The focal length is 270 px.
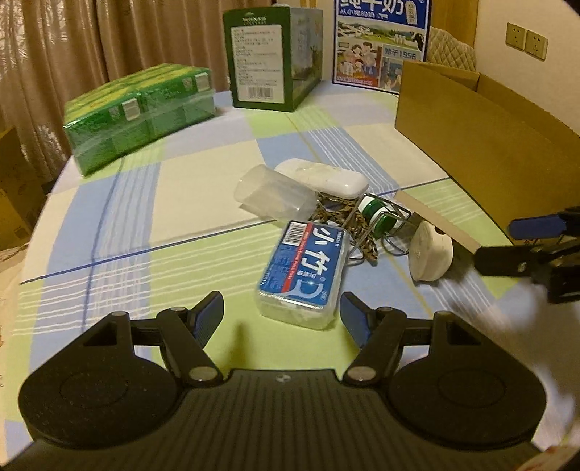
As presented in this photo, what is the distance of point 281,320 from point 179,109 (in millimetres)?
382

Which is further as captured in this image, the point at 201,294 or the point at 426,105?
the point at 426,105

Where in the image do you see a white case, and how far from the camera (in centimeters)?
[323,178], 27.2 centimeters

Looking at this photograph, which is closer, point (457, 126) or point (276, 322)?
point (276, 322)

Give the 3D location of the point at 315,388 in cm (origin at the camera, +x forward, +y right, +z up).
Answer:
(5.6, 0.8, -3.7)

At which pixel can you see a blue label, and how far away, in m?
(301,275), 0.188 m

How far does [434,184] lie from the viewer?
31.2 cm

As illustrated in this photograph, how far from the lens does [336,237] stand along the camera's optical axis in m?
0.213

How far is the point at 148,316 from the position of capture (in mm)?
197

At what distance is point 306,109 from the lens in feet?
1.558

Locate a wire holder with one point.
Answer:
(373,214)

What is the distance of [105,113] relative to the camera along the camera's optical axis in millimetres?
314

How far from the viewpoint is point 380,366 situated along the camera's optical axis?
2.47 inches

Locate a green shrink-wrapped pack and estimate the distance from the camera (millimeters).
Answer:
(141, 116), 360 millimeters

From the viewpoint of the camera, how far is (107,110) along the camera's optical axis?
31.5 cm

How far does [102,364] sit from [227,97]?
59.3 cm

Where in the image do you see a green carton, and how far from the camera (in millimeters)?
(272,58), 398 millimeters

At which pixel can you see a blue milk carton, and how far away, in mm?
(381, 44), 489 mm

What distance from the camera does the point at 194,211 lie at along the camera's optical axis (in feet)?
0.930

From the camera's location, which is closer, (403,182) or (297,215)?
(297,215)

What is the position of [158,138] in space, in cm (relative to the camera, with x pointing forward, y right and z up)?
(41.2, -21.5, 15.8)

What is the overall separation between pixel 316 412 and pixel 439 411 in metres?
0.028

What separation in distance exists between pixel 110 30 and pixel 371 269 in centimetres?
138.2
